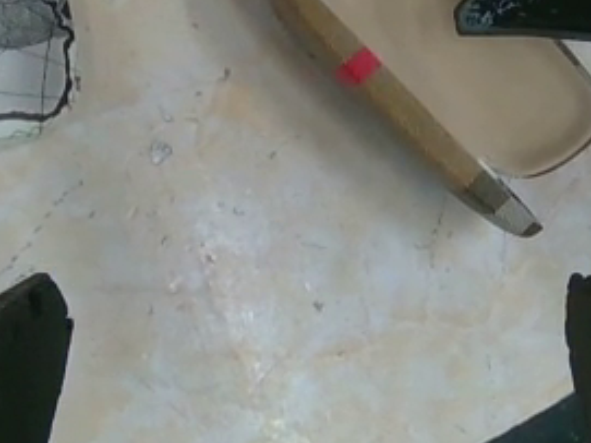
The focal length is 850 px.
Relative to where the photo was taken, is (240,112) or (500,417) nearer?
(240,112)

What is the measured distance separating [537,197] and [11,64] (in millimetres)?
252

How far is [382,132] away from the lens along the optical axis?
14.79 inches

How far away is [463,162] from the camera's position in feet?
1.06

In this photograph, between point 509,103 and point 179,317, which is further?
point 509,103

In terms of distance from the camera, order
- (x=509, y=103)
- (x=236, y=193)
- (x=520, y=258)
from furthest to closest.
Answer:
(x=520, y=258), (x=509, y=103), (x=236, y=193)

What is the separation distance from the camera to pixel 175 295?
1.073 feet

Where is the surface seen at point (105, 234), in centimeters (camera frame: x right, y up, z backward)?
(-7.0, -0.5, -31.8)

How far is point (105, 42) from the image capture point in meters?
0.33

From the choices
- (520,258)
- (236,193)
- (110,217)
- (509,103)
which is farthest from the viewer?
(520,258)

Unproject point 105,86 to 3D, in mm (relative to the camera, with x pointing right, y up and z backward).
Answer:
(-72, 52, -324)

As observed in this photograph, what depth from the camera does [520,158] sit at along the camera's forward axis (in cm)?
37.4

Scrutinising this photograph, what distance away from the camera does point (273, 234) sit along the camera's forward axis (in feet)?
1.14

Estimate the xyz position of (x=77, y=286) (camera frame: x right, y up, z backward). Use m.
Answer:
(-0.079, -0.024, -0.312)

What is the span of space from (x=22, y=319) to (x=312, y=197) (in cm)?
23.5

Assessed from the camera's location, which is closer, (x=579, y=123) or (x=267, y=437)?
(x=267, y=437)

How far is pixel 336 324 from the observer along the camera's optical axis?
356mm

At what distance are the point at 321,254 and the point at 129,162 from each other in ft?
0.29

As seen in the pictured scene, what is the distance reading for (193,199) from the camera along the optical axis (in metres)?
0.33

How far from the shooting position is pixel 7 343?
0.12m

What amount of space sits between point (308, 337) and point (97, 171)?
4.23 inches
